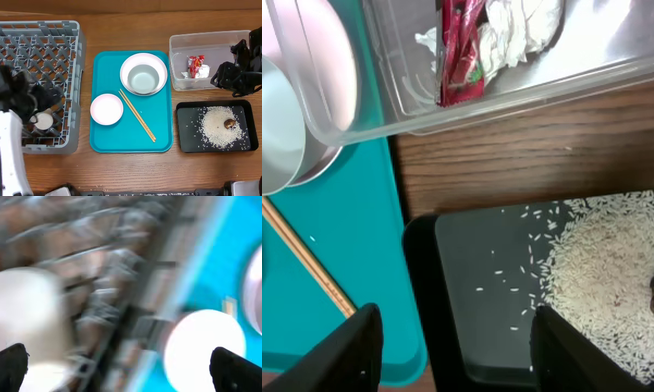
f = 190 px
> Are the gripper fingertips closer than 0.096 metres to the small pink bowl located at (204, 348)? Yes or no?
no
